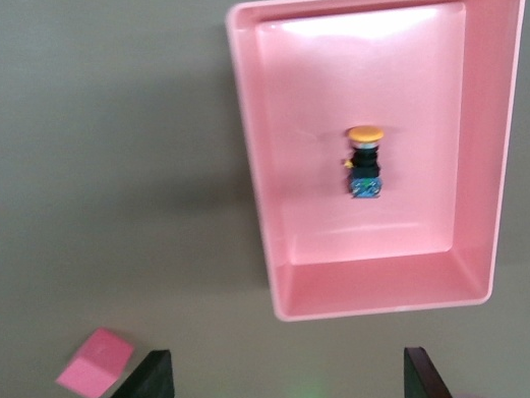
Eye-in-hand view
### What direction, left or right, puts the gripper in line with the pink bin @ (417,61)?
Right

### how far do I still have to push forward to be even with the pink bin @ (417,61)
Roughly 28.2 cm

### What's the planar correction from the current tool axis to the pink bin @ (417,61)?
Right: 12.4 cm, then up: 19.0 cm

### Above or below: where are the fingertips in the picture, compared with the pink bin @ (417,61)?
Below

